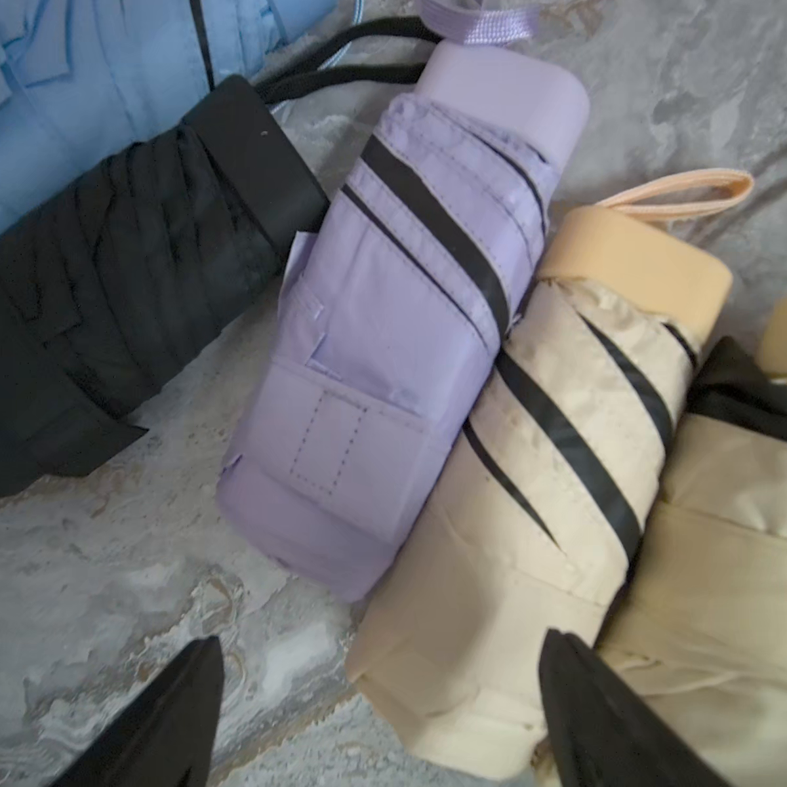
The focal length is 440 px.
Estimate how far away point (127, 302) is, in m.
0.129
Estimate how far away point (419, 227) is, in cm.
12.1
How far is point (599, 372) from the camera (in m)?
0.119
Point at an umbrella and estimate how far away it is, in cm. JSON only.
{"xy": [518, 553], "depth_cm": 11.5}
